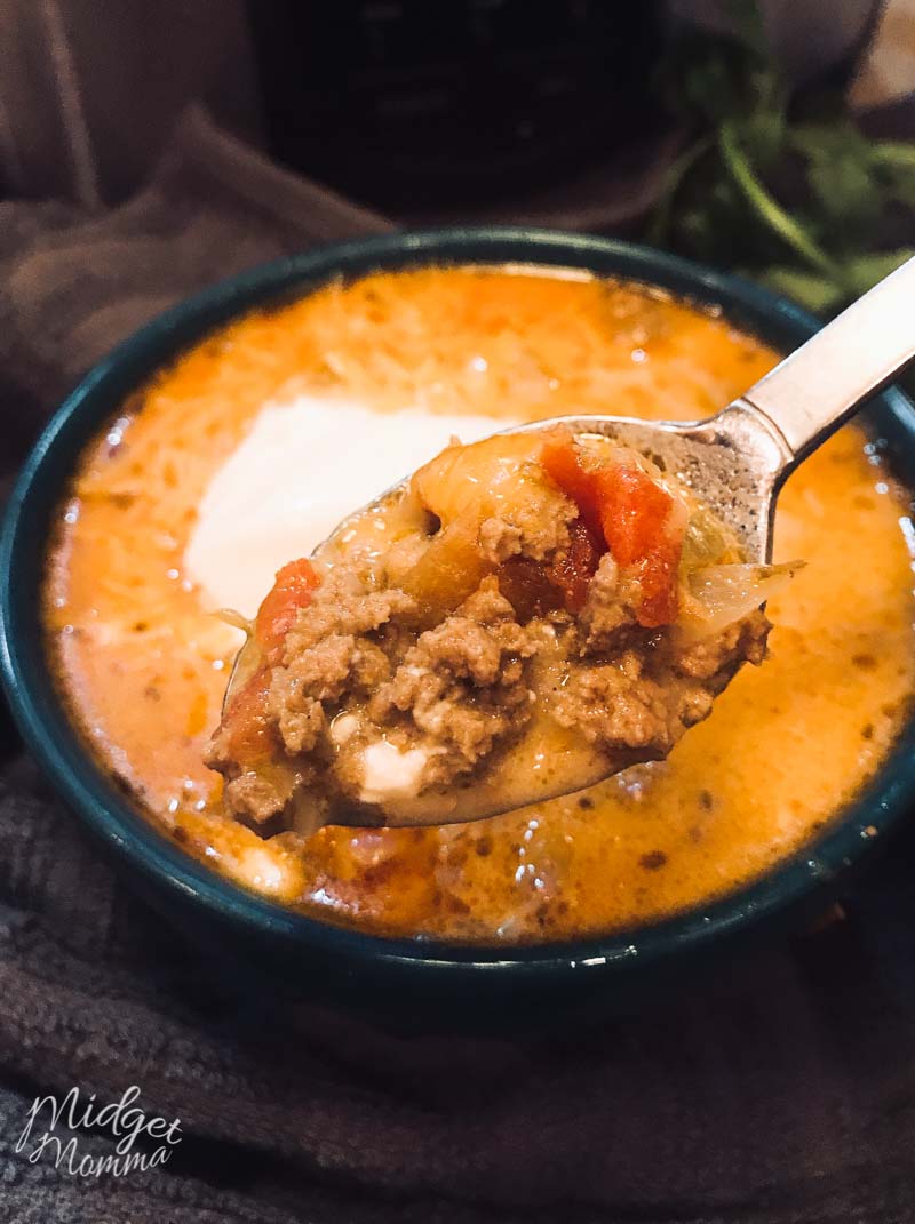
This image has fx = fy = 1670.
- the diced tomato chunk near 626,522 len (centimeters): 1.8
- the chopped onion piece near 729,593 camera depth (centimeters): 15.7
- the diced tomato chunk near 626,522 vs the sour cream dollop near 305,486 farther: sour cream dollop
